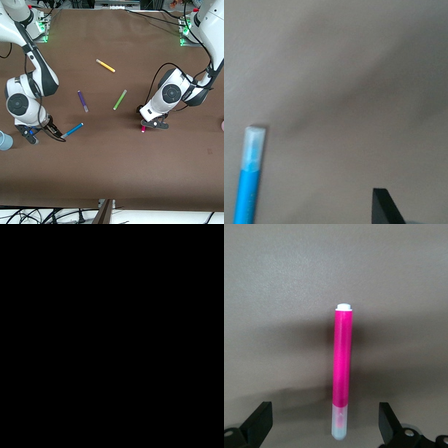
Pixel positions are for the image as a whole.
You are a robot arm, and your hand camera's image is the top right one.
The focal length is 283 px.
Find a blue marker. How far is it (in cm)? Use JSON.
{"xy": [246, 212], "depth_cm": 24.6}
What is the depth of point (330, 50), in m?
0.231
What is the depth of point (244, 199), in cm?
24.4
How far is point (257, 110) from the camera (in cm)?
24.0
